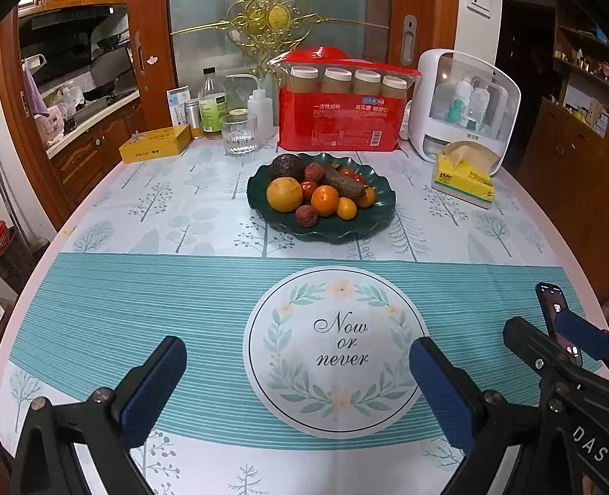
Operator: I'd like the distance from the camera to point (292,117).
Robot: It's about 504 millimetres away.
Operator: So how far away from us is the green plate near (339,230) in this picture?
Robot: I'd estimate 374 millimetres.
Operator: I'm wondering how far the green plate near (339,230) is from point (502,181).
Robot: Roughly 558 millimetres.
